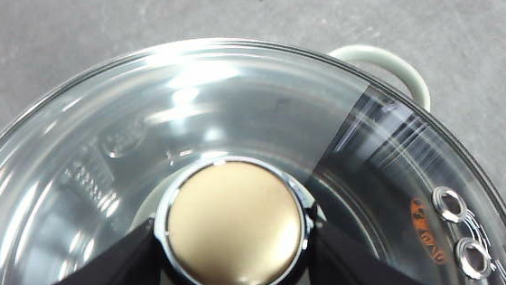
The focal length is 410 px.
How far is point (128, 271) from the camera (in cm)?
9.4
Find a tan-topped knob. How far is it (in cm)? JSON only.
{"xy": [236, 222], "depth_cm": 10.9}
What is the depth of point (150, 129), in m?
0.221
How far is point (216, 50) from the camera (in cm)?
22.2
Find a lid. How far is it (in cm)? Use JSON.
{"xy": [238, 134], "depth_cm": 23.0}
